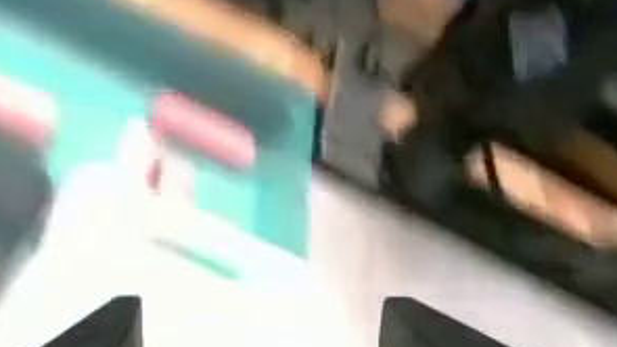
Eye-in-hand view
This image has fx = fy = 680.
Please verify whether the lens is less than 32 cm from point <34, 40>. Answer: no
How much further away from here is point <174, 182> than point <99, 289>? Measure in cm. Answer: 13.0 cm
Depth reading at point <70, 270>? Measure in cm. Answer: 28.4 cm
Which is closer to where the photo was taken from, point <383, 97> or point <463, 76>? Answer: point <463, 76>
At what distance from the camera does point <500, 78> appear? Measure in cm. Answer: 46.3 cm
